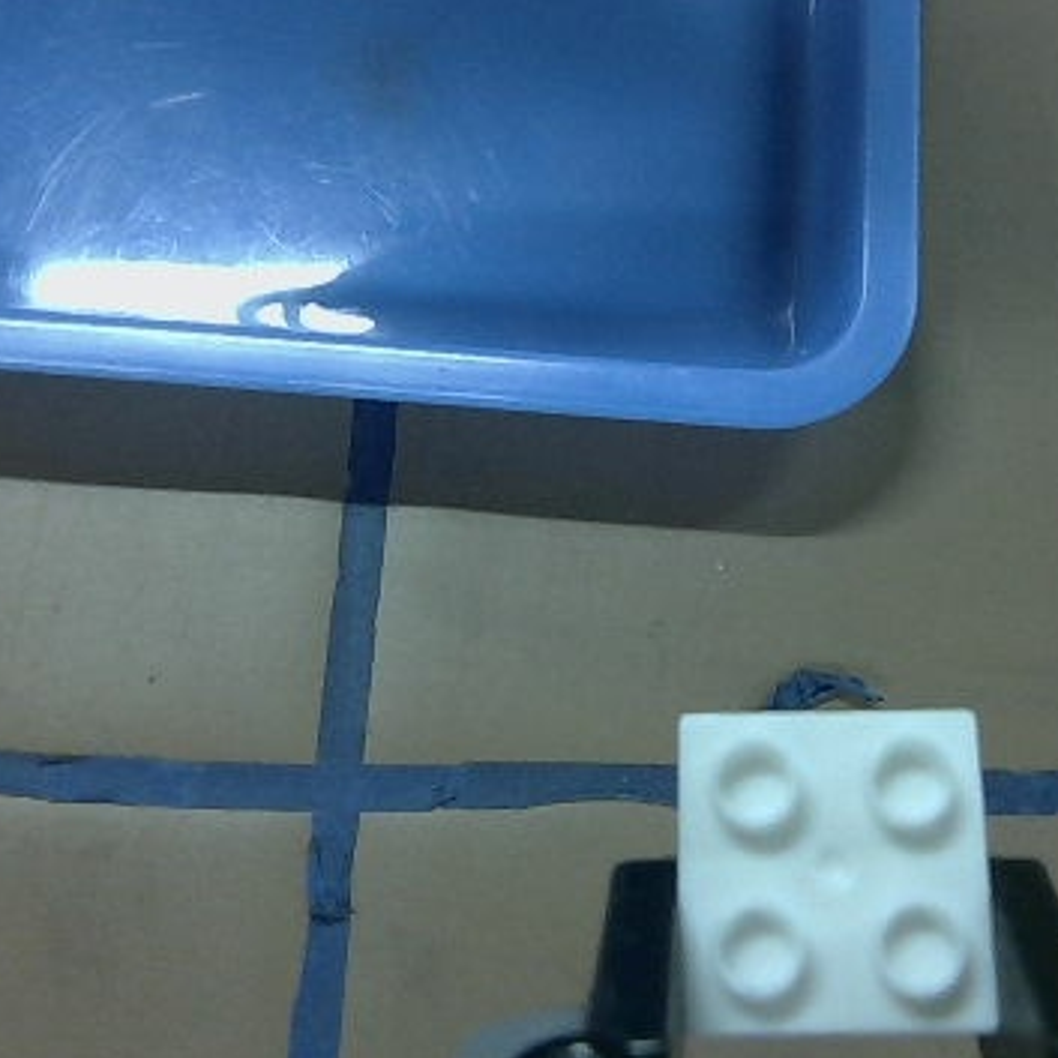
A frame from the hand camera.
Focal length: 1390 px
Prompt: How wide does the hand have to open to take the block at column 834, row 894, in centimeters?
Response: Approx. 3 cm.

